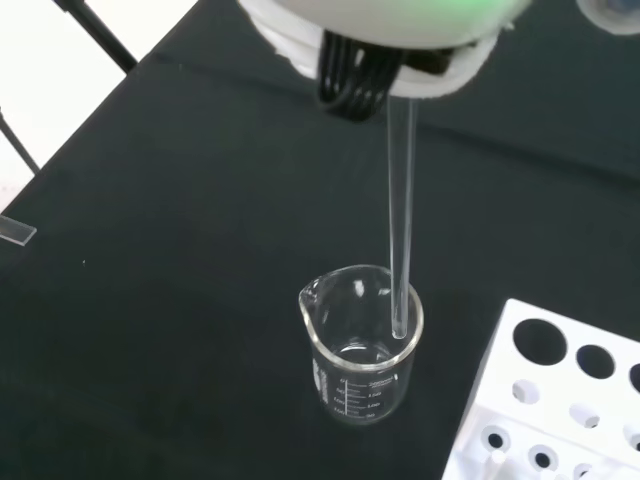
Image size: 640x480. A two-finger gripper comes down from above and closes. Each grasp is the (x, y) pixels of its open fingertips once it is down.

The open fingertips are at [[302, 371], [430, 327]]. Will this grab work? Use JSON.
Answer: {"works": true}

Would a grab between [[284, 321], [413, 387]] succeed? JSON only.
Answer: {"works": true}

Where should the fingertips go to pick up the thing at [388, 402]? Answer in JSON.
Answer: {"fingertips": [[286, 331], [432, 342]]}

